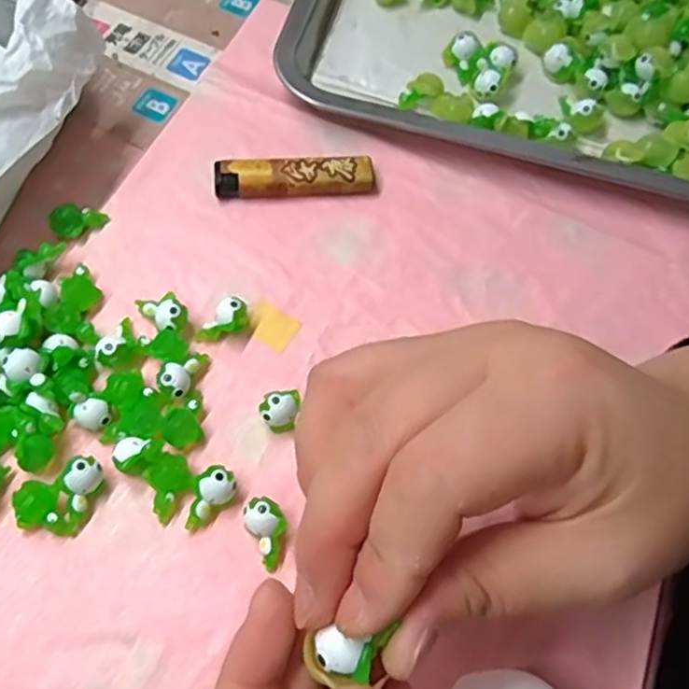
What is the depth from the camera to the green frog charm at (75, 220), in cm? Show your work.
Opposite edges: (56, 236), (105, 213)
Actual size across the view ≈ 2.6 cm
Apparent size = √((105 − 56)² + (236 − 213)²) = 54 px
Focal length ≈ 670 px
Distance = focal length × actual size / apparent size = 670 × 2.6 / 54 = 32.3 cm
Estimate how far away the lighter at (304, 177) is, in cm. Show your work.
Opposite edges: (214, 181), (375, 175)
Actual size across the view ≈ 8.2 cm
Apparent size = √((375 − 214)² + (181 − 175)²) = 161 px
Distance = focal length × actual size / apparent size = 670 × 8.2 / 161 = 34.1 cm
